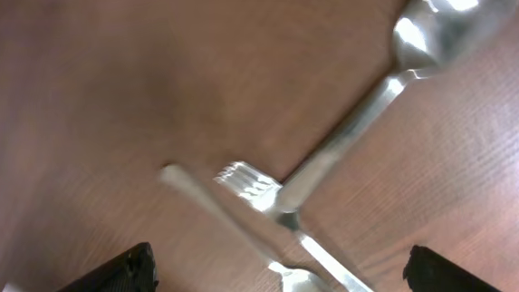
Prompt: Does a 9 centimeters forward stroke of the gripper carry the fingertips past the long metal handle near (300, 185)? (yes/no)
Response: No.

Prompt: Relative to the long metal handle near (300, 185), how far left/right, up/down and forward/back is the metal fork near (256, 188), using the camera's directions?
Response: Left by 3.3 centimeters, down by 0.3 centimeters, forward by 0.6 centimeters.

